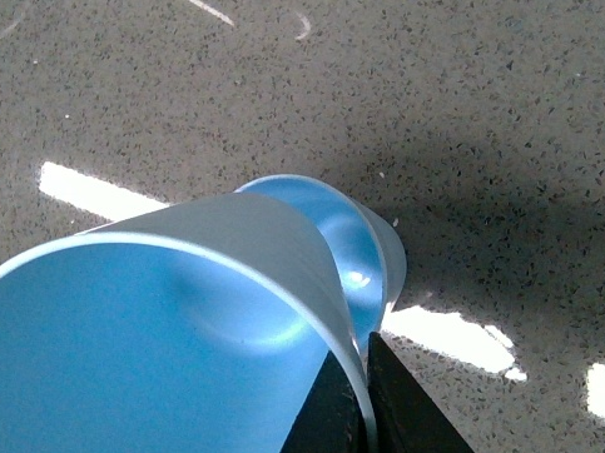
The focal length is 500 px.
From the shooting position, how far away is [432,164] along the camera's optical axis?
24.1 cm

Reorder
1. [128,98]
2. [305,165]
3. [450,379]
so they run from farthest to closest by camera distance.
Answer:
[128,98] > [305,165] > [450,379]

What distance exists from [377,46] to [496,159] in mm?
82

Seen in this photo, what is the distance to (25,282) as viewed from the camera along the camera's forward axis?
9.2cm

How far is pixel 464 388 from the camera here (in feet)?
0.775

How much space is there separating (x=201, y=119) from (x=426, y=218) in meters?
0.143

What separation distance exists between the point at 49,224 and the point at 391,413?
1.087 feet

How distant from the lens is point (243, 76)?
28.2cm

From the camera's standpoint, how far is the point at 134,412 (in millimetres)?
129

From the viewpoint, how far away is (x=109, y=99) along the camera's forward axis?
0.321 meters

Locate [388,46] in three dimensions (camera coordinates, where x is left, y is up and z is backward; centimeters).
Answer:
(-4.3, 9.0, -25.0)

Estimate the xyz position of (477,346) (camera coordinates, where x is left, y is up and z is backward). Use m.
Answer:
(-0.083, -0.056, -0.234)

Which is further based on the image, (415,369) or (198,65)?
(198,65)

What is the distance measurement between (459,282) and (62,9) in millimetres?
311

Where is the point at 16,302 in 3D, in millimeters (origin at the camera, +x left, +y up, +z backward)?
(55, -15, -95)

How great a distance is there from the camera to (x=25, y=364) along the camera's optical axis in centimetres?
10.3

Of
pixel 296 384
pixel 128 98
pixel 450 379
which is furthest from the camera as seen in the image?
pixel 128 98

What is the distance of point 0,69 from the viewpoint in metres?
0.363

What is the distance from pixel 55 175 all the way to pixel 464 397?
29.2 cm

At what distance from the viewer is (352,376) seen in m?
0.077

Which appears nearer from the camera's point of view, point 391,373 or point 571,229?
point 391,373

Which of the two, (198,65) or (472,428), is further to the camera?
(198,65)

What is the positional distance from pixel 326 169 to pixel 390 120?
4.1 cm
